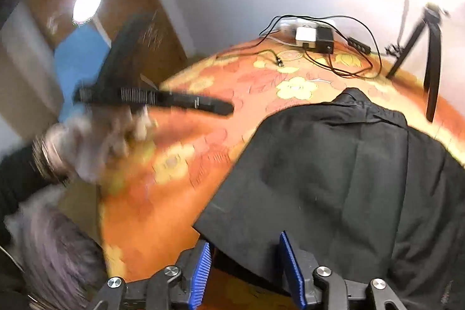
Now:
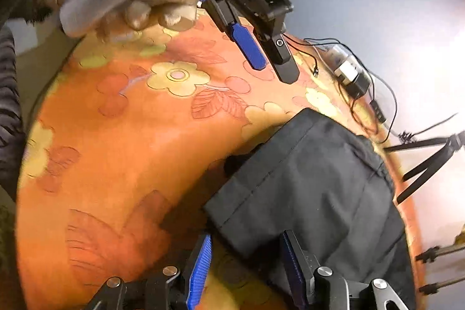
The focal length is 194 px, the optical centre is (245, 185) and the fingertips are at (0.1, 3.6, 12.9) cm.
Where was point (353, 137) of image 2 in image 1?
[321, 110]
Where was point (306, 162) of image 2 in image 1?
[274, 173]
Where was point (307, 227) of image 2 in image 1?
[297, 225]
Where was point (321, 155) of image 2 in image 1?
[287, 157]
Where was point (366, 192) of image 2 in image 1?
[360, 154]
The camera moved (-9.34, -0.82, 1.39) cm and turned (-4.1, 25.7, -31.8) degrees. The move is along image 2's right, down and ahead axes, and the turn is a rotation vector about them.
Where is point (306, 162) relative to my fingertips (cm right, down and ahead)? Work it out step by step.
Same point in image 1: (274, 173)
Lens distortion: small
With the camera's turn undone = (274, 173) rotated by (4.1, -25.7, 31.8) degrees = (196, 152)
Shift in x = 196 - 306 = -110 px
Pixels from centre = 196 - 245 = -49 px
Depth = (focal length * move right - pixels from centre * move ahead) / shift = (194 * (-9.34) - (-49) * 1.39) / (-110) = (-1811.96 - (-68.11)) / (-110) = -1743.85 / (-110) = 15.9 cm
Right of the camera ~ 5.2 cm
Down from the camera ~ -2.0 cm
From the fingertips = (right, down, depth) - fingertips = (5.2, -2.0, 15.9) - (0.1, 3.6, 12.9) = (5.1, -5.6, 3.0) cm
Is that point where the fingertips would close? no
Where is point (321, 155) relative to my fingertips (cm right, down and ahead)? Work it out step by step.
Same point in image 1: (287, 157)
Lens distortion: small
With the camera's turn undone = (287, 157) rotated by (4.1, -25.7, 31.8) degrees = (215, 146)
Shift in x = 215 - 321 = -106 px
Pixels from centre = 215 - 245 = -30 px
Depth = (focal length * move right - pixels from centre * move ahead) / shift = (194 * (-9.34) - (-30) * 1.39) / (-106) = (-1811.96 - (-41.7)) / (-106) = -1770.26 / (-106) = 16.7 cm
Right of the camera ~ 7.0 cm
Down from the camera ~ -2.8 cm
From the fingertips = (right, down, depth) - fingertips = (7.0, -2.8, 16.7) - (0.1, 3.6, 12.9) = (6.9, -6.4, 3.8) cm
Is that point where the fingertips would close? no
